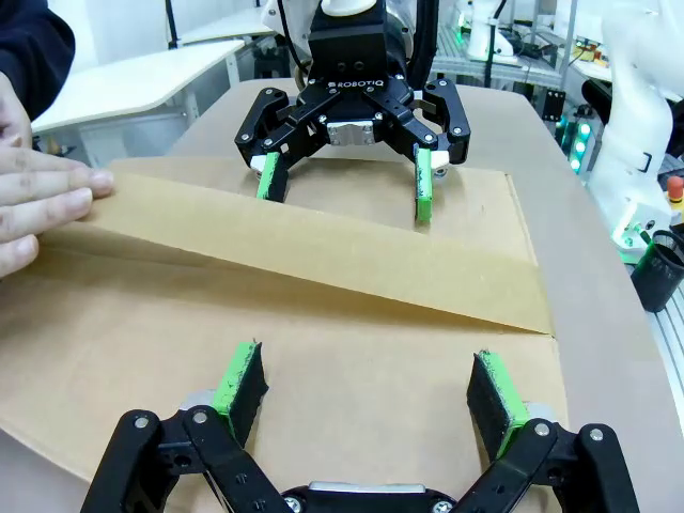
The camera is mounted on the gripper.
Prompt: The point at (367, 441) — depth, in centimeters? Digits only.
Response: 12.6

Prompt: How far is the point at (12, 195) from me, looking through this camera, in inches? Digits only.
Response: 5.7

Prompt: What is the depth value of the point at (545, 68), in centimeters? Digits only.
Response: 128.2

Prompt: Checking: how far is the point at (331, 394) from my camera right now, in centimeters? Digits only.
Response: 14.3

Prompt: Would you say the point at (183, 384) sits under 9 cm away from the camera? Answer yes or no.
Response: no

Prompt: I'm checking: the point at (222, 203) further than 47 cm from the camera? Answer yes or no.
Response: no

